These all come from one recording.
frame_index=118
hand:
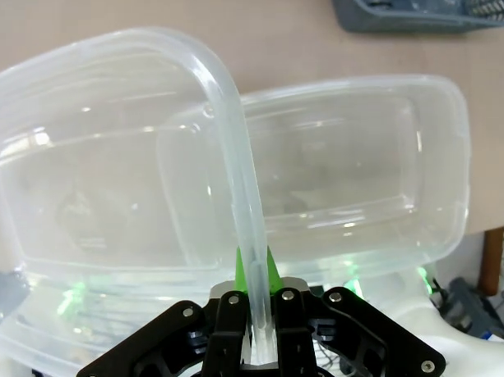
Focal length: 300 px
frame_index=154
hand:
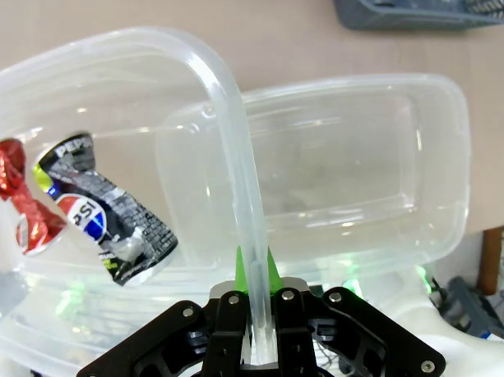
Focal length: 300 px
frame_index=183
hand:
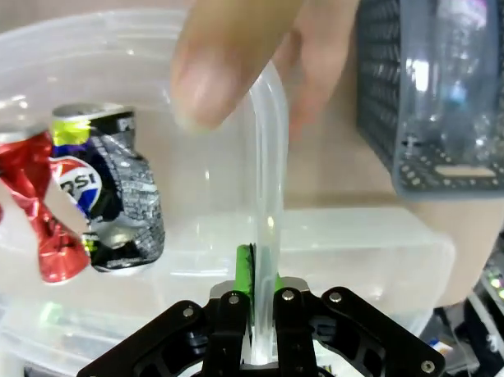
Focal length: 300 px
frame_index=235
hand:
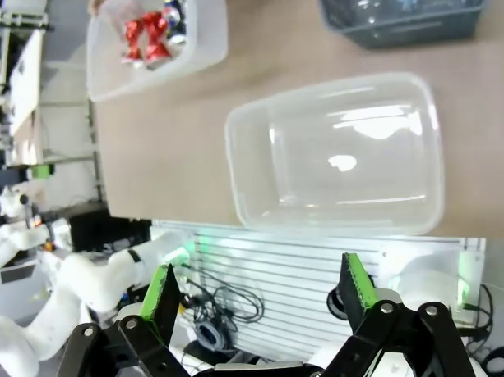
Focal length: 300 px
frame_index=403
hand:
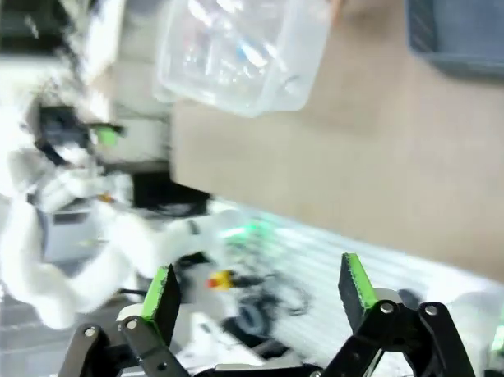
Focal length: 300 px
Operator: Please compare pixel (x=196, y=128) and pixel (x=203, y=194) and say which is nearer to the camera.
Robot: pixel (x=196, y=128)
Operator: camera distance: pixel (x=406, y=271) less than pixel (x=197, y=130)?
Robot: Yes.
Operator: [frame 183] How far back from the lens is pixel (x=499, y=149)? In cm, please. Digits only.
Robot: 26.7
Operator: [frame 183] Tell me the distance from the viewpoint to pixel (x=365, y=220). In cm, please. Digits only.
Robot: 32.4
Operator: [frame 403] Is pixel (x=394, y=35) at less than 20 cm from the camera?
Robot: No.
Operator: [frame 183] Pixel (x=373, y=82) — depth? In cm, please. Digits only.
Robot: 23.8
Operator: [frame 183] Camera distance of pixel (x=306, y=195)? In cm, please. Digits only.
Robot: 34.7
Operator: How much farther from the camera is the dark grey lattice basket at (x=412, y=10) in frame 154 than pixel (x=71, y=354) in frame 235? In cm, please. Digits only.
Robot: 13.2
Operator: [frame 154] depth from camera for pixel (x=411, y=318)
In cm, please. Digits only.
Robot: 38.5
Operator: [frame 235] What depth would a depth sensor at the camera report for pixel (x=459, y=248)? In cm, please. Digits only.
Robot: 48.2
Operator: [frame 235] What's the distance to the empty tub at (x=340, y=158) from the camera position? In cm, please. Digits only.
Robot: 48.8
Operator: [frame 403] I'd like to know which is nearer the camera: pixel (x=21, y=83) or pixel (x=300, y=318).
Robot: pixel (x=300, y=318)
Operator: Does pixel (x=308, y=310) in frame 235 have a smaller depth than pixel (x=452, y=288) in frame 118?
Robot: Yes.
